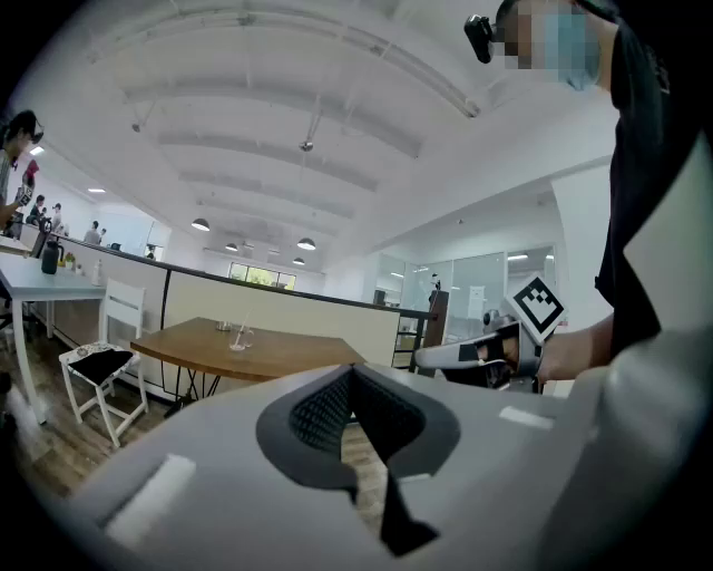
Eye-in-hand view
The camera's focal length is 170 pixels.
Q: Distance of pixel 281,146 relative to pixel 220,203 (feet)? Just the number.
A: 10.6
Q: At what distance from the camera does pixel 220,203 appear (feet)? Just the number.
A: 14.1
Q: Work out how far pixel 293,231 is from the camera's viewpoint. Give it in feet. Just the number.
A: 20.0
Q: If I'm looking through this camera, how far away is pixel 241,189 (feet)? Just the number.
A: 12.4
